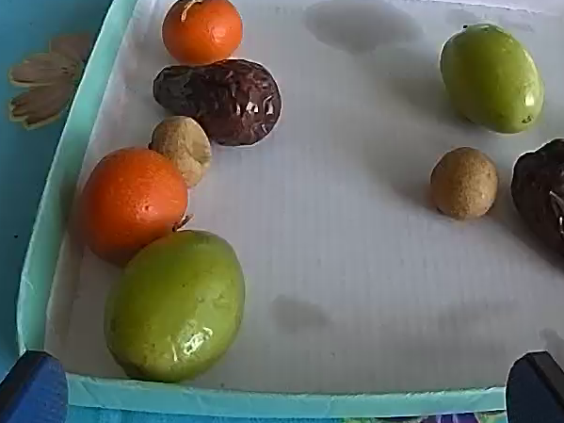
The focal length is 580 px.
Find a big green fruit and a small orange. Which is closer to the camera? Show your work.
Big green fruit: at (178, 300), depth ~ 15.5 cm
Small orange: at (203, 28), depth ~ 24.2 cm
Depths: 15.5 < 24.2
Closer to the camera: big green fruit
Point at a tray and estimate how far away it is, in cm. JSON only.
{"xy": [381, 305], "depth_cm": 19.1}
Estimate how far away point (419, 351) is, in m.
0.182
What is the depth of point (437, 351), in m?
0.182
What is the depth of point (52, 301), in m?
0.174
